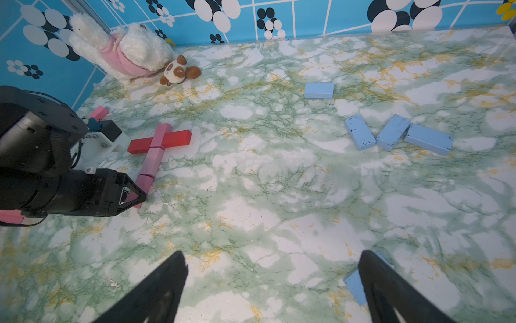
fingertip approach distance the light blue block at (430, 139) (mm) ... 214
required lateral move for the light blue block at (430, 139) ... right
